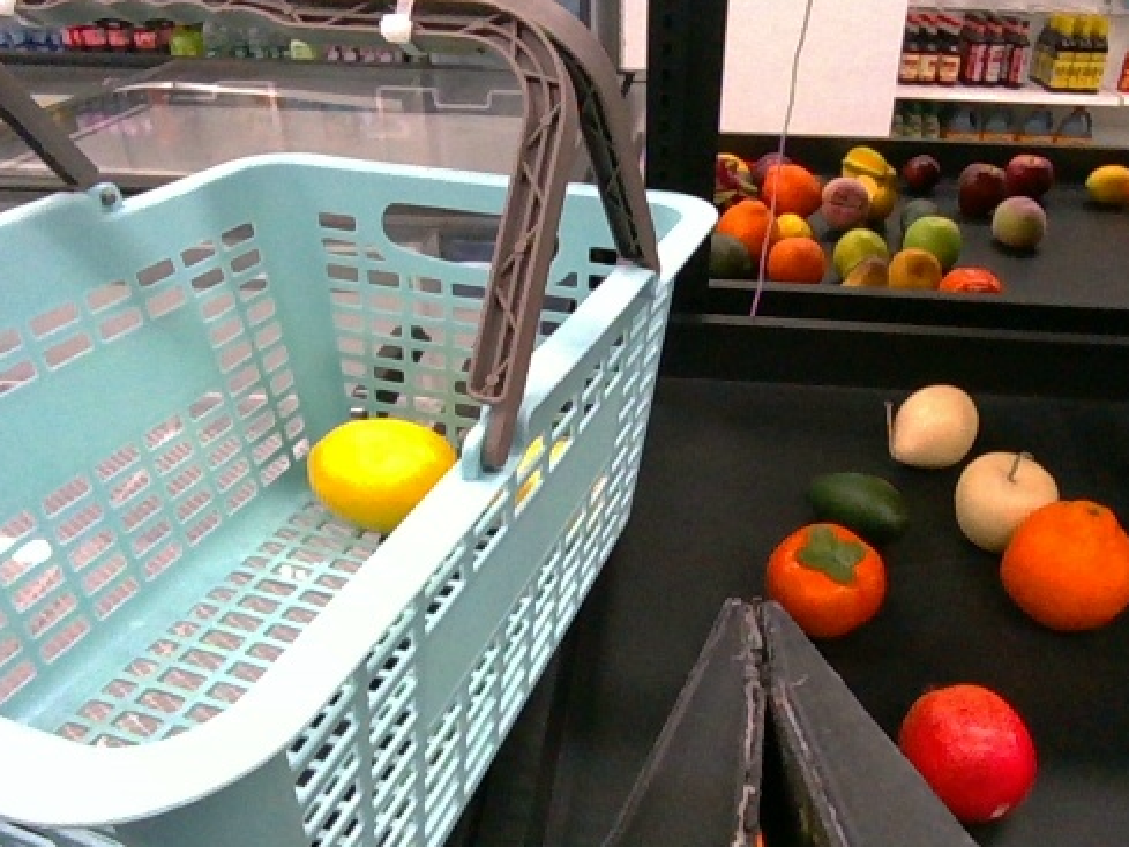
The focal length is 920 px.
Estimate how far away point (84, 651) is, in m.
0.425
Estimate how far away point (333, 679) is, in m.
0.190
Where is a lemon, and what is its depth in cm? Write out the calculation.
Location: (382, 469)
Opposite edges: (331, 510), (417, 423)
Span in pixels = sqrt((417 - 331)^2 + (510 - 423)^2) = 122 px
Physical span ≈ 6.5 cm
Distance from the camera = focal length * physical span / span in pixels = 920 * 6.5 / 122 = 49.0 cm
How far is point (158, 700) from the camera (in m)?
0.415
